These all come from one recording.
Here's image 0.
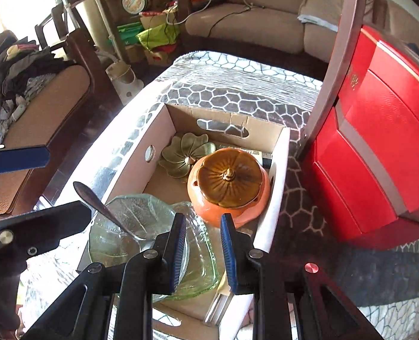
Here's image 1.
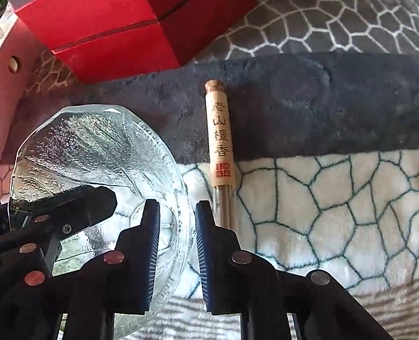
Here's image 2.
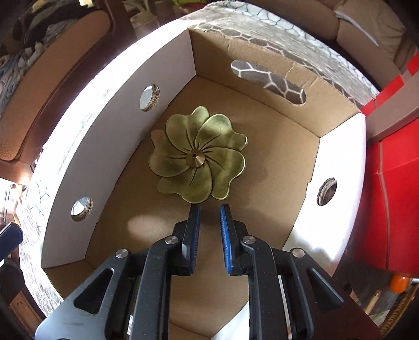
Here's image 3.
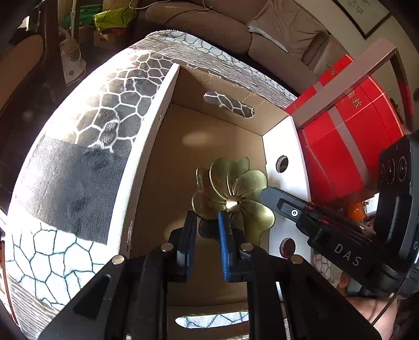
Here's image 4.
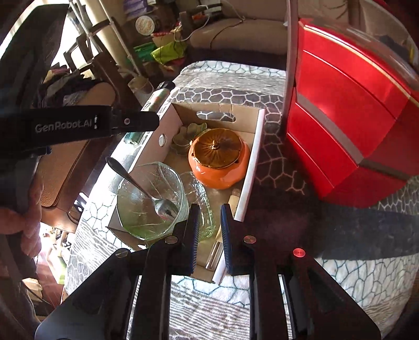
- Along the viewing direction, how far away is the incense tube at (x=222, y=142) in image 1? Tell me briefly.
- Looks like 16.9 cm.
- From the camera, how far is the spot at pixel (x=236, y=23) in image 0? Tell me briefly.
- Estimated at 67.7 cm.
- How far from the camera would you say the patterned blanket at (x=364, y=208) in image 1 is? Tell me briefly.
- The patterned blanket at (x=364, y=208) in image 1 sits about 14.9 cm away.
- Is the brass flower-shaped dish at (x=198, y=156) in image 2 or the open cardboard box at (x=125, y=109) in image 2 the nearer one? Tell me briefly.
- The open cardboard box sits closer.
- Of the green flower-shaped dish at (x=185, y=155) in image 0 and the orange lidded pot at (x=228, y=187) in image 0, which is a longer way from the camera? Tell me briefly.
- The green flower-shaped dish is further.
